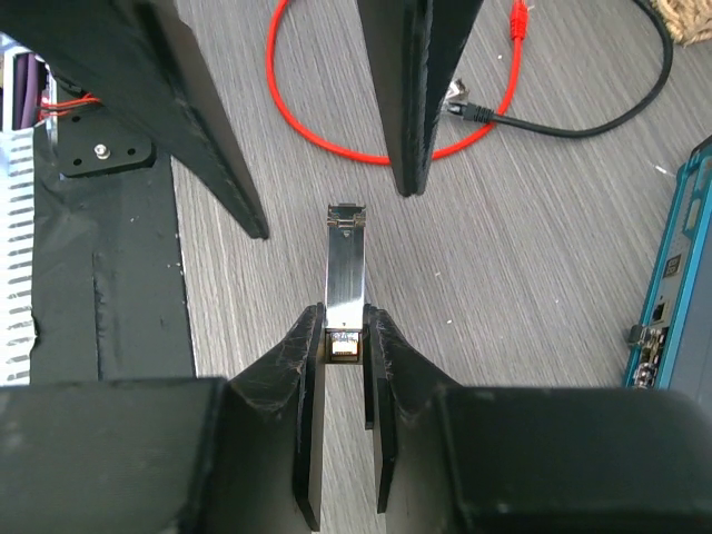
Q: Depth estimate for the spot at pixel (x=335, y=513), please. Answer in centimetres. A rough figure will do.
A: Roughly 26 cm from the viewpoint.
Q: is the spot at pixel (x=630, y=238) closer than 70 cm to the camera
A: yep
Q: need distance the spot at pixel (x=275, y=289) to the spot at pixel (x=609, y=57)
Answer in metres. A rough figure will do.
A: I get 0.35 m.
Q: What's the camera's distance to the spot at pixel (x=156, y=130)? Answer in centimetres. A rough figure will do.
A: Depth: 9 cm.
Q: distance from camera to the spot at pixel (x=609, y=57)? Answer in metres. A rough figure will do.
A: 0.37 m from the camera.
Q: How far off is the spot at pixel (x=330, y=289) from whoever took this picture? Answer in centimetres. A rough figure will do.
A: It's about 15 cm away.
